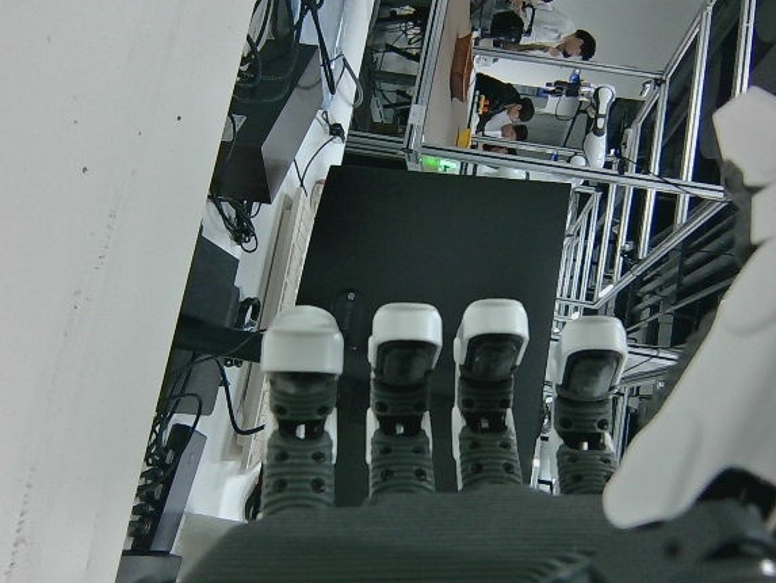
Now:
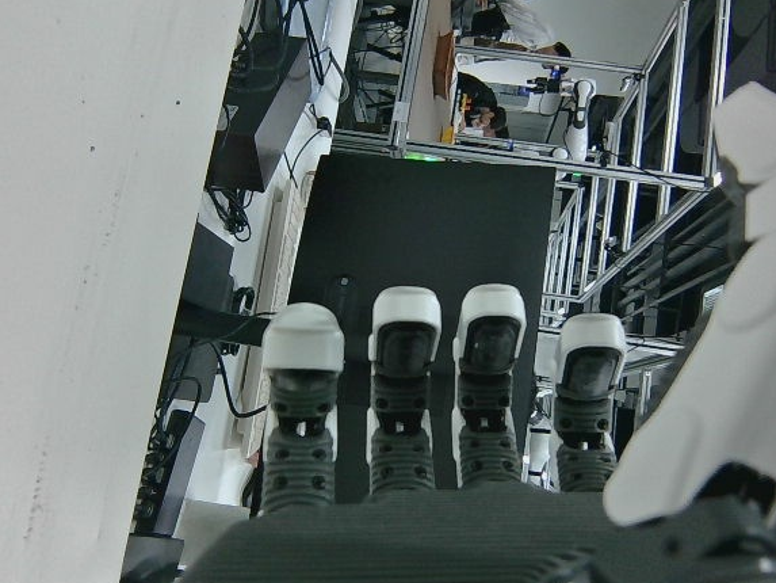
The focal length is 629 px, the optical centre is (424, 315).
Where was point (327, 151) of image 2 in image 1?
[339, 158]
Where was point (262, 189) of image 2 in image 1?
[268, 201]
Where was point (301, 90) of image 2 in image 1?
[312, 98]
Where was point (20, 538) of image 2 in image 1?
[2, 574]
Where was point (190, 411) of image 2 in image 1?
[191, 425]
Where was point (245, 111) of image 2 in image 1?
[253, 122]
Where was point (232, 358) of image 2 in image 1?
[235, 369]
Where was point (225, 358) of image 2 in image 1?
[228, 369]
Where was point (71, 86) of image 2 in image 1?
[62, 105]
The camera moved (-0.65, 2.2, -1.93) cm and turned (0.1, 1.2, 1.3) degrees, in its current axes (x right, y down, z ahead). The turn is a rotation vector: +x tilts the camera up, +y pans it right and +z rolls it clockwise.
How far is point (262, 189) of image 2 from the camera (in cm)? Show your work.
Same point in image 1: (268, 201)
Lens distortion: small
Corrected for the turn = (268, 201) rotated by (-0.1, -1.2, -1.3) degrees = (251, 205)
Parallax in y = 205 - 189 = 16 px
Pixels from centre = 205 - 315 = -110 px
Depth = (focal length * move down - pixels from centre * move ahead) / parallax = (629 * 2.2 - (-110) * (-1.93)) / 16 = (1383.8 - 212.3) / 16 = 1171.5 / 16 = 73.2 cm
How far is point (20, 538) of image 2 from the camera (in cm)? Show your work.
Same point in image 1: (2, 574)
Lens distortion: small
Corrected for the turn = (2, 574) rotated by (-0.1, -1.2, -1.3) degrees = (-12, 589)
Parallax in y = 589 - 538 = 51 px
Pixels from centre = 589 - 315 = 274 px
Depth = (focal length * move down - pixels from centre * move ahead) / parallax = (629 * 2.2 - 274 * (-1.93)) / 51 = (1383.8 - (-528.82)) / 51 = 1912.62 / 51 = 37.5 cm
